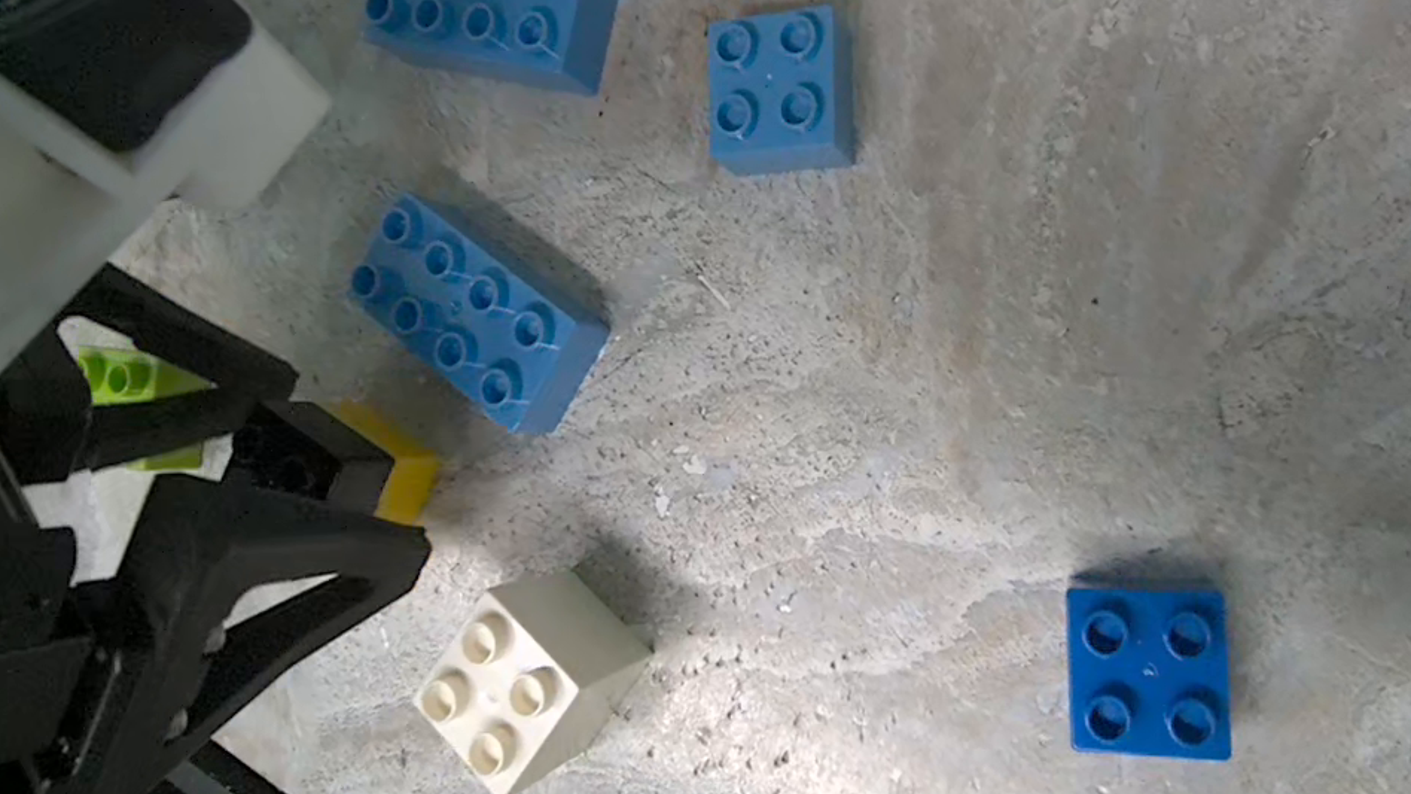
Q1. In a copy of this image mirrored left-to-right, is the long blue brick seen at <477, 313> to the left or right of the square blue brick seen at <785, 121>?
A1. right

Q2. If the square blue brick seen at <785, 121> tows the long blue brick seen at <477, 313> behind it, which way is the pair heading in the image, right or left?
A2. right

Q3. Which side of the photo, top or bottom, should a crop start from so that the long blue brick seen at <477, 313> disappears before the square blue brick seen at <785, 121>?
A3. bottom

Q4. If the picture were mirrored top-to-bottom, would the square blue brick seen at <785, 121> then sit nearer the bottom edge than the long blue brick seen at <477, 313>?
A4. yes

